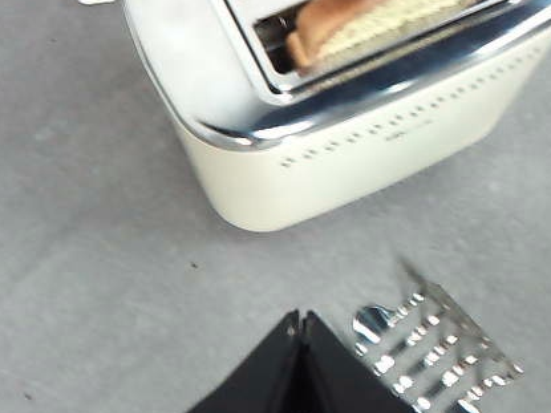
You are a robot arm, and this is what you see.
Q: Any idea how far the grey worktop at 27,223 is from the toaster at 304,174? Answer in cm.
A: 24.9 centimetres
Q: Which is the more distant of the toaster at 304,174 and the grey worktop at 27,223?
A: the grey worktop
Q: Which is nearest the camera out of the spot at pixel 125,339 and the spot at pixel 246,32?
A: the spot at pixel 246,32
Q: What depth does the camera see the spot at pixel 23,169 at? Answer in cm.
A: 50.2 centimetres
Q: How far off is the rack at 437,348 from whoever took this picture? Answer in cm.
A: 44.4 centimetres
